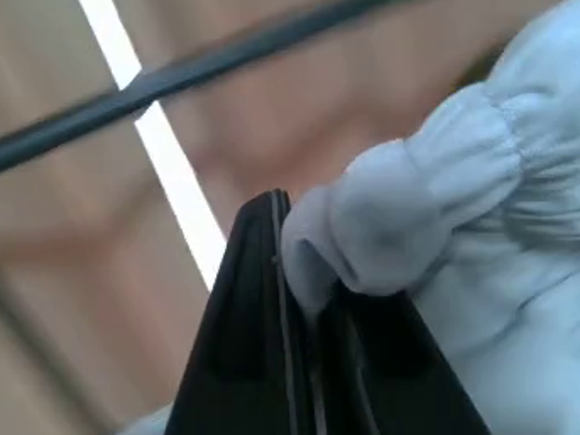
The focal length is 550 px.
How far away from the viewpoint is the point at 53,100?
506 mm

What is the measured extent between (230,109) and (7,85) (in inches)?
8.24

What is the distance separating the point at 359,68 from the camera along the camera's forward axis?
552 millimetres

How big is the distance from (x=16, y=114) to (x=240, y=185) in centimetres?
22.7

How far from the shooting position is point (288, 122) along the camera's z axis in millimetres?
582

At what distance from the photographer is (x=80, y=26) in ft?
1.501

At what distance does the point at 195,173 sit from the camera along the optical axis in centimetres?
53.0

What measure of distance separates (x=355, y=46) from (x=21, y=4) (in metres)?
0.303

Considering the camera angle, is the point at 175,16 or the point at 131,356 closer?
the point at 175,16

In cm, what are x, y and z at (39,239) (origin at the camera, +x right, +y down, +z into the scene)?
(-25.7, 2.2, 54.4)

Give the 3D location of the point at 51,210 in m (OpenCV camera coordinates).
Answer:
(-0.246, -0.007, 0.549)

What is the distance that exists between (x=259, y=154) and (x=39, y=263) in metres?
0.253

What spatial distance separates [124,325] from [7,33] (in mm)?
338

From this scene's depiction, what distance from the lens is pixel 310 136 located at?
1.935 feet

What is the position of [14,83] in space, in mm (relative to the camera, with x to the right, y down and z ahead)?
(-259, -125, 500)

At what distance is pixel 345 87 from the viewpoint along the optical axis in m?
0.554

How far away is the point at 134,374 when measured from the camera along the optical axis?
65.8 centimetres

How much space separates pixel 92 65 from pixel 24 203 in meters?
0.159

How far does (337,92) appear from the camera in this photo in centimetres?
55.7

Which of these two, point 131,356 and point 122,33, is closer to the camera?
point 122,33
